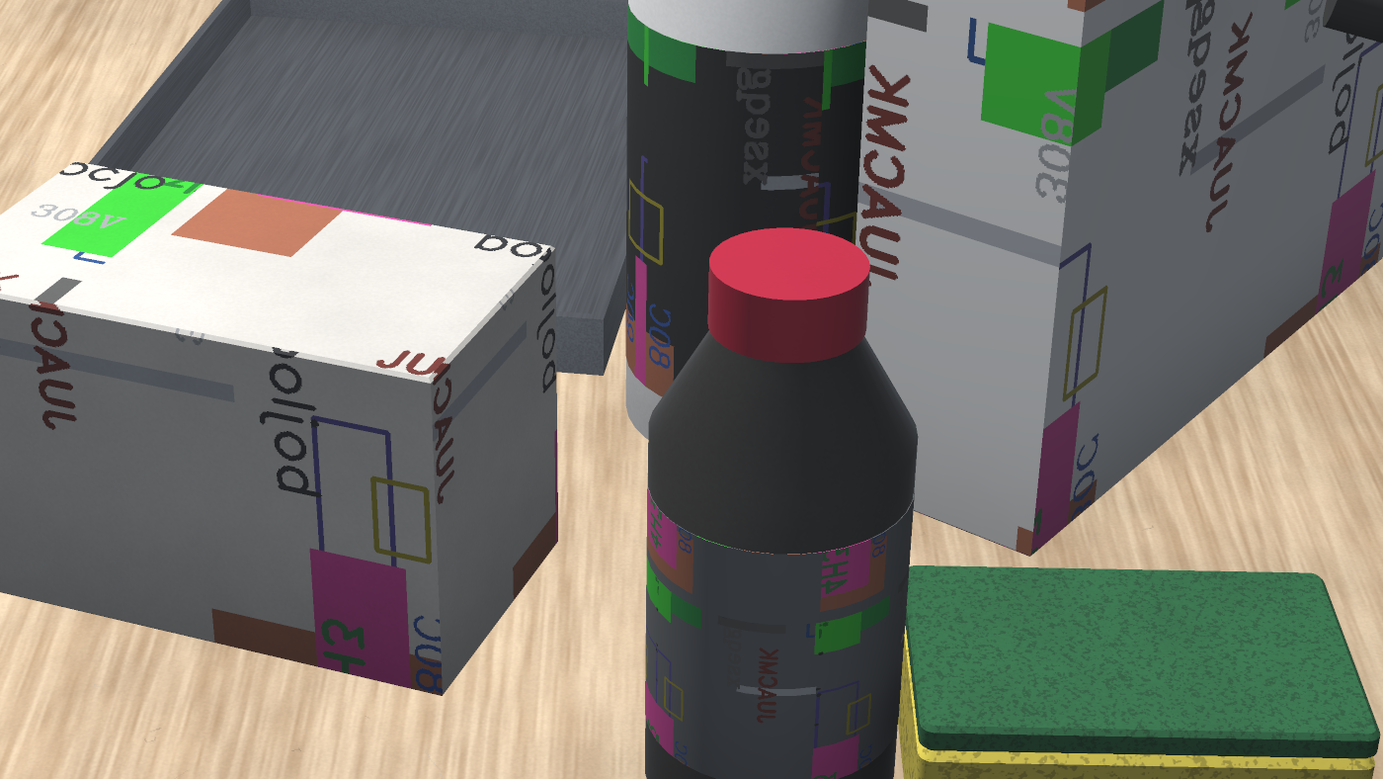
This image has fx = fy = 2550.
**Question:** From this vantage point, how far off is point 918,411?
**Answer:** It's 608 millimeters away.

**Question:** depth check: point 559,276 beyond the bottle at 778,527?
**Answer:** yes

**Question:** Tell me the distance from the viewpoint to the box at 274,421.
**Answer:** Looks like 532 millimeters.

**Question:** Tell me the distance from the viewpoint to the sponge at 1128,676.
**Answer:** That's 507 millimeters.

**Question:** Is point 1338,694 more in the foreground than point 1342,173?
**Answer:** yes

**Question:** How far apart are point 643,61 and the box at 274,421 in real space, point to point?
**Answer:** 133 millimeters or so.

